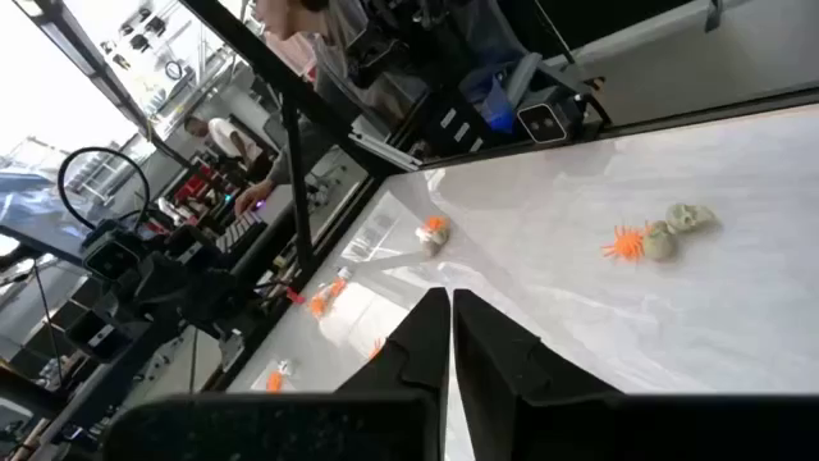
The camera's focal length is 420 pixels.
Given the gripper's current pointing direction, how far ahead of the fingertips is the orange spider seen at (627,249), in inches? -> 6.2 in
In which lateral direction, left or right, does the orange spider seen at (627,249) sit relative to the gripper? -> Right
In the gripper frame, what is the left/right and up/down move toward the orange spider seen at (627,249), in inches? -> Right: 5.1 in / down: 1.8 in
